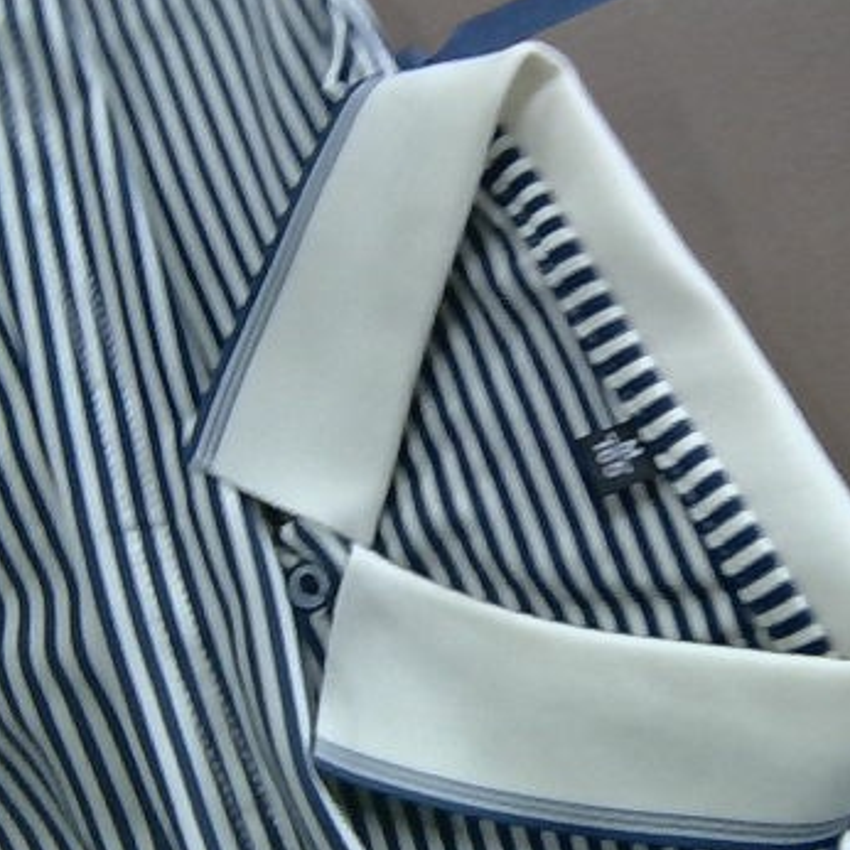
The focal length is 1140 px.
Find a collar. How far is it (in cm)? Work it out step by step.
Location: (460, 701)
Opposite edges: (302, 188), (722, 841)
Span in the image = sqrt((722 - 302)^2 + (841 - 188)^2) = 776 px
True span: about 16.7 cm
Depth = focal length * true span / span in the image = 1140 * 16.7 / 776 = 24.5 cm
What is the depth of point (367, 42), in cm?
26.1
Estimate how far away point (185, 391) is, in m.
0.260
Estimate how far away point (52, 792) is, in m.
0.257
